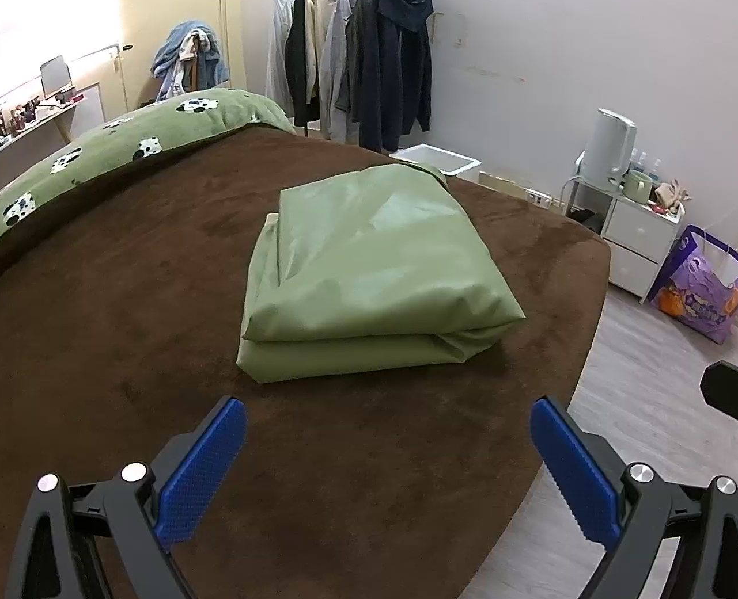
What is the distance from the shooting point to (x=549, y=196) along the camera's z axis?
132.4 cm

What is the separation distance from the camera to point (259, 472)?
253 mm

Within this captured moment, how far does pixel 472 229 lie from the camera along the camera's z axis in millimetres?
390

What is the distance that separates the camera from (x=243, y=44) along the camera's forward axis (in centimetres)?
197.0

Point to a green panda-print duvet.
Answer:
(94, 149)

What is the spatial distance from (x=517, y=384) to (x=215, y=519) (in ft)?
0.95

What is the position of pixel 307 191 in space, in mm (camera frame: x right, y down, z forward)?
(-84, -146, 460)

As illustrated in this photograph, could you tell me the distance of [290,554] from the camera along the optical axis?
20.2 centimetres

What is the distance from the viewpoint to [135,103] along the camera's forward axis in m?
1.64

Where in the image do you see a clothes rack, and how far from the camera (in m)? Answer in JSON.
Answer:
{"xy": [364, 57], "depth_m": 1.059}

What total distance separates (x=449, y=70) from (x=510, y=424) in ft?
5.00

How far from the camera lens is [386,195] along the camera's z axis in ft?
1.44

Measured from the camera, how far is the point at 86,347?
1.168 feet

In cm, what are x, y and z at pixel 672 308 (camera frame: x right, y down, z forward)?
(108.6, 3.3, 92.8)

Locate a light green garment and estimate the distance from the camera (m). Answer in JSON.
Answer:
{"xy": [376, 270], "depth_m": 0.326}

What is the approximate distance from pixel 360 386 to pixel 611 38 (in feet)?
4.66

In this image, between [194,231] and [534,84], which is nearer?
[194,231]

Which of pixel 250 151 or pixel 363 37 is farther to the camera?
pixel 363 37

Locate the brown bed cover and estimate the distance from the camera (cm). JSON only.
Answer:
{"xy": [94, 322], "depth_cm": 38.9}

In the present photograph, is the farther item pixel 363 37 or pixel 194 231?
pixel 363 37

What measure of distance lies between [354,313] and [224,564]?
233mm
